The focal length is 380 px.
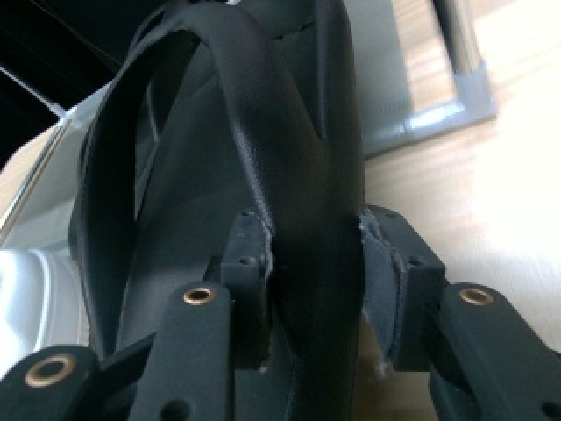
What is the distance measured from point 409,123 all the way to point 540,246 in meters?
0.07

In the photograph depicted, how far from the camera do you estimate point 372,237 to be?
0.09m

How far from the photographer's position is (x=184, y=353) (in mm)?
56

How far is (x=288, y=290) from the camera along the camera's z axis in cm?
8.3

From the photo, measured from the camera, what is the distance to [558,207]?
0.13m

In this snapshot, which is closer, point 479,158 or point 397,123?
point 479,158

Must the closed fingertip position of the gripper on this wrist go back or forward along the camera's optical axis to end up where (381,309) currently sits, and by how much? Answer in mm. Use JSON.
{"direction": "back", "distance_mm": 30}

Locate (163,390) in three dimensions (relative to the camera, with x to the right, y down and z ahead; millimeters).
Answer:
(-15, 23, 49)

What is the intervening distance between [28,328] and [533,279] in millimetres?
239

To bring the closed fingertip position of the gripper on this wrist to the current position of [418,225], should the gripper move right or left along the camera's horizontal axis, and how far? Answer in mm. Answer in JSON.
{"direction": "right", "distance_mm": 46}

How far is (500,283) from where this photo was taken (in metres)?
0.12

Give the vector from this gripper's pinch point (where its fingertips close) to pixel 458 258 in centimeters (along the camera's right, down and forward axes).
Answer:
(5.5, 0.9, 2.4)

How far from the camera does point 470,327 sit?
61 millimetres

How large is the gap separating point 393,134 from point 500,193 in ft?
0.17

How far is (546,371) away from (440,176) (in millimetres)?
117

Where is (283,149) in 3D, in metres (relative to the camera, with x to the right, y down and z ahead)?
(0.001, -0.014, 0.090)

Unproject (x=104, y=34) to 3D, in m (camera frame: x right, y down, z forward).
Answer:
(-0.704, -0.705, 1.517)

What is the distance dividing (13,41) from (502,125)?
1657mm

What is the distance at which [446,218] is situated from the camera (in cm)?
14.7

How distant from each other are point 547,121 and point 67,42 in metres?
1.69

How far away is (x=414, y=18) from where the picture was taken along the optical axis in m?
0.22

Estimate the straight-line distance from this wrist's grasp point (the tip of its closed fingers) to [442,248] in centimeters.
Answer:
5.9

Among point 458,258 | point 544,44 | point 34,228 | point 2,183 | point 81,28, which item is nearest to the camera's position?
point 458,258

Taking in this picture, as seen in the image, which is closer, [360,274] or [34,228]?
[360,274]

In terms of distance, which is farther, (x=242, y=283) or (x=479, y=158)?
(x=479, y=158)

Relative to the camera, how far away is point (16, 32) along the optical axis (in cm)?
133.2

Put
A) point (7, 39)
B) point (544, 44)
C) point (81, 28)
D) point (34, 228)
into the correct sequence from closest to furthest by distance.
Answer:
point (544, 44), point (34, 228), point (7, 39), point (81, 28)
